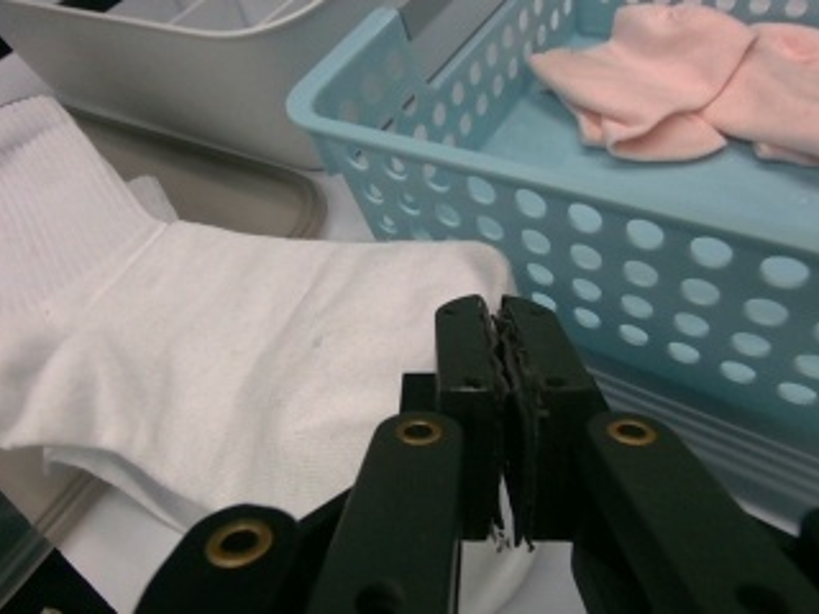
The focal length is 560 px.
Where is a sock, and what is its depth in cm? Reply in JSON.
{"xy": [633, 83], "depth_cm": 24.7}
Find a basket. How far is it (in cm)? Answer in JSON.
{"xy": [763, 285], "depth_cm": 12.3}
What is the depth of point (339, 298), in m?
0.158
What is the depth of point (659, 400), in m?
0.178
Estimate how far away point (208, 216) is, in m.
0.277
